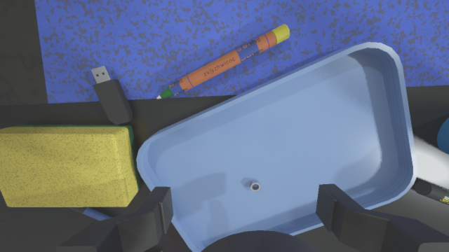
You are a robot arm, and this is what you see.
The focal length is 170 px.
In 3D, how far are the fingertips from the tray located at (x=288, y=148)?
Estimated at 0.076 m.
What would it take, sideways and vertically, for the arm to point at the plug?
Slide 0.107 m left and 0.064 m up.
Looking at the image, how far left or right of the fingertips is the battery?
Probably 0.187 m right.
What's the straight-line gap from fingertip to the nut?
Around 0.066 m, I'd say.
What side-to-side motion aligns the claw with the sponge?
0.140 m left to line up with the sponge.
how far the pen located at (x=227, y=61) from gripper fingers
Close to 0.103 m.
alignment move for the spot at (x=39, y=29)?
Move 0.163 m left and 0.117 m up.
